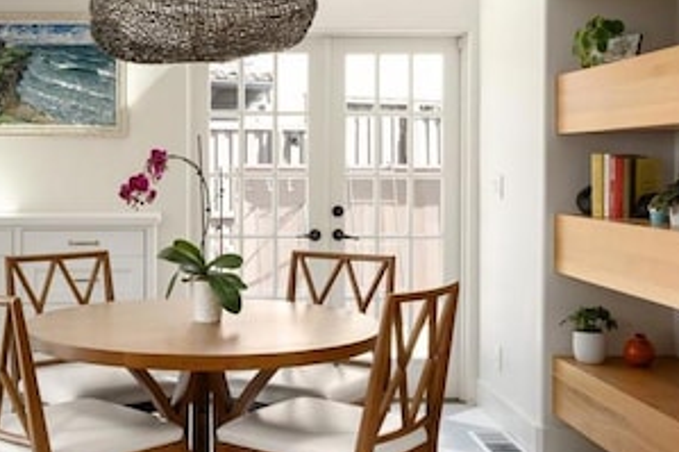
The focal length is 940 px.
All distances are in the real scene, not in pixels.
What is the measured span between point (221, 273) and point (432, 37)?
2.49 metres

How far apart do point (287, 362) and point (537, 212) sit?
192cm

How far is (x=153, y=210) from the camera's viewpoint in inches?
187

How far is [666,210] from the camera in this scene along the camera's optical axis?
3.56m

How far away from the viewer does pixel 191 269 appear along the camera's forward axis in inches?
123

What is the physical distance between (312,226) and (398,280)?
0.56 m

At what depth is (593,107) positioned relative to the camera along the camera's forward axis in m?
3.82

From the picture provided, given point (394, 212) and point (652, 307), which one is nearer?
point (652, 307)

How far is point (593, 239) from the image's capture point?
151 inches

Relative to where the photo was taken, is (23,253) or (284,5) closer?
(284,5)

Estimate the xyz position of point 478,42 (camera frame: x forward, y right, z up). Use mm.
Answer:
(5036, 714, 968)

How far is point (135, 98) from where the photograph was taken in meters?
4.77

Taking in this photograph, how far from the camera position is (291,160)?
5069mm

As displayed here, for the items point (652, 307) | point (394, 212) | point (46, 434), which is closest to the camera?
point (46, 434)

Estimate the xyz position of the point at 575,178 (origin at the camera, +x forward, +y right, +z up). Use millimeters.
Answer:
(4213, 996, 211)

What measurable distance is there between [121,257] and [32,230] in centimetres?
44

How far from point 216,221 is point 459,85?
1498mm

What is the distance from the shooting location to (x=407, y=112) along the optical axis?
514 centimetres

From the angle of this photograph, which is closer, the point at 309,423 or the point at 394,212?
the point at 309,423

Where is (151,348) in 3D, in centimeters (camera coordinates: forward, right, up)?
(269, -54, -35)

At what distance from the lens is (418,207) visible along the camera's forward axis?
5.17 meters

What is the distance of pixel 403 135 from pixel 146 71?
1.42 m

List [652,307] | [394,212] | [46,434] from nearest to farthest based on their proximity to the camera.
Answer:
1. [46,434]
2. [652,307]
3. [394,212]
